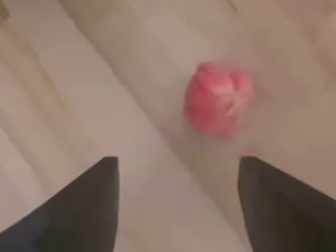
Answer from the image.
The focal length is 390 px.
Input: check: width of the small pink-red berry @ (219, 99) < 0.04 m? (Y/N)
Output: Y.
